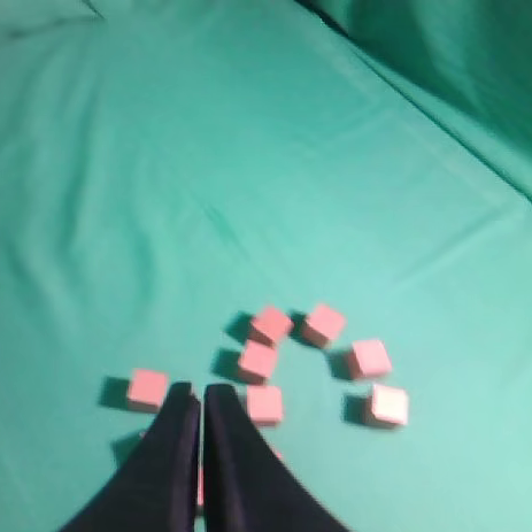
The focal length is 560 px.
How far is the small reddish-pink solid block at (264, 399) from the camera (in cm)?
49.0
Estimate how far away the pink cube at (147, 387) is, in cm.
50.4
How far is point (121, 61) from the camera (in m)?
0.847
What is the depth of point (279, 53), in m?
0.874
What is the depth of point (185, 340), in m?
0.577
